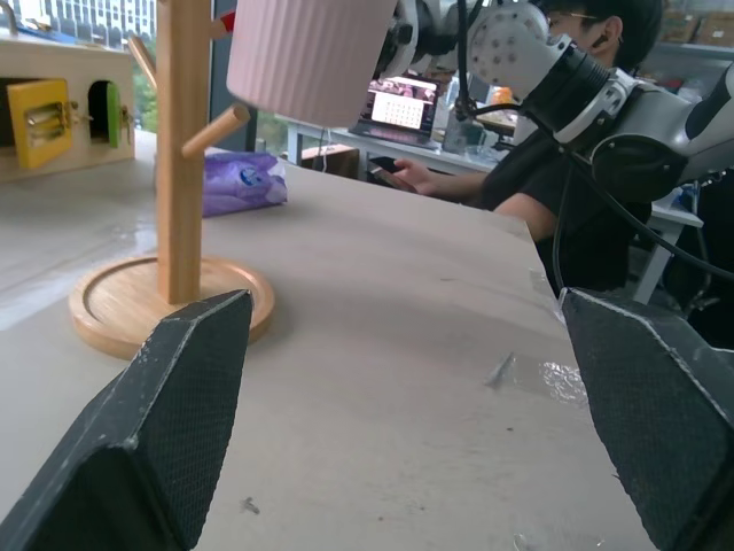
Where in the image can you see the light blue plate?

I can't tell, because I don't see any light blue plate.

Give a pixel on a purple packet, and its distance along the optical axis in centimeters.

(242, 185), 47.3 cm

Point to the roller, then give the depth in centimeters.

I don't see the roller anywhere in the frame.

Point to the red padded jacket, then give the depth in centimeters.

I'd need a view that shows the red padded jacket, and this one doesn't.

